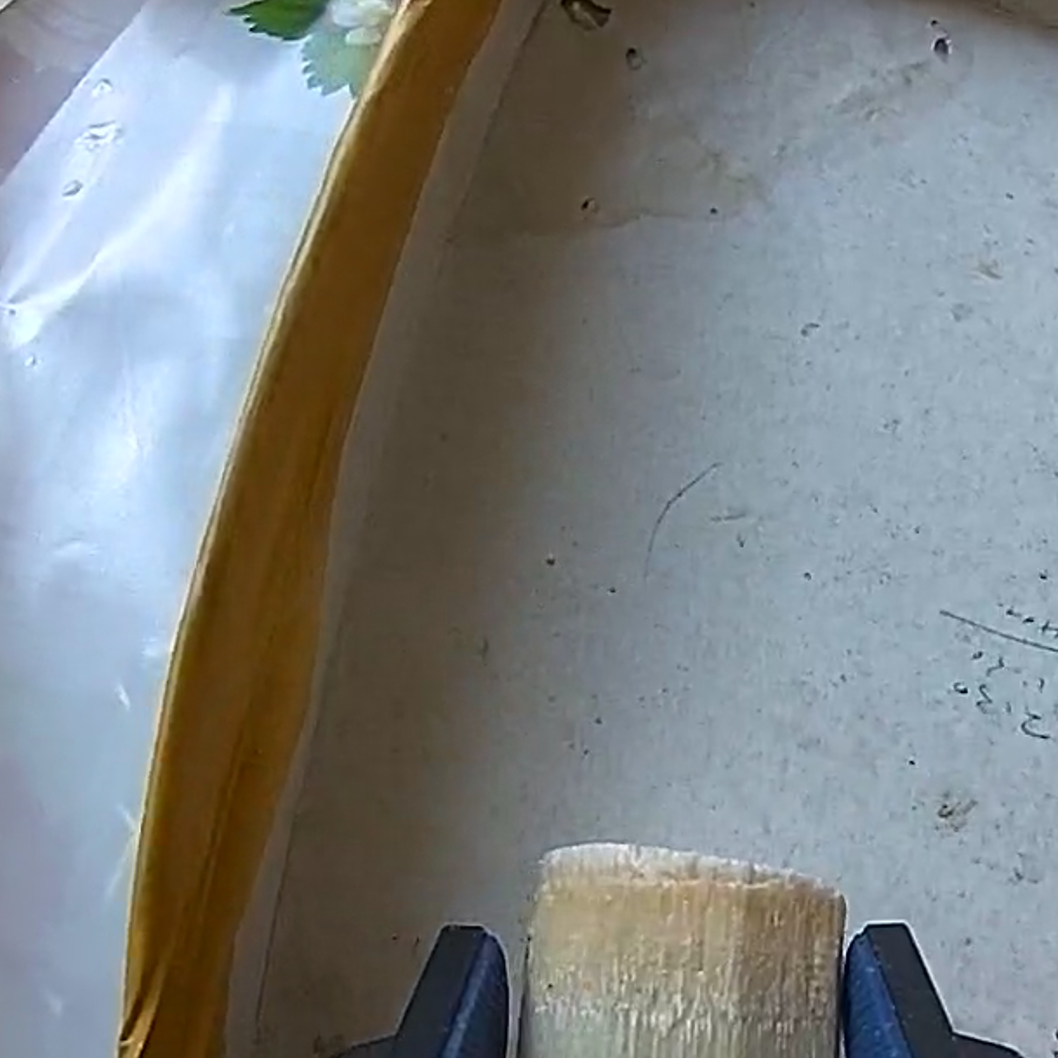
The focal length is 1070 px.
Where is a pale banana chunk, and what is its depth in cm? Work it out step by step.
Position in the image: (678, 1001)
Opposite edges: (522, 971), (836, 1008)
Span in pixels = √((836 − 522)² + (1008 − 971)²) = 316 px
Real span ≈ 3.5 cm
Distance = focal length × real span / span in pixels = 1070 × 3.5 / 316 = 11.9 cm
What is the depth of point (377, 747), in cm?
14.3
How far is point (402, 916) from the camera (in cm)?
13.6
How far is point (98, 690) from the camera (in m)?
0.144
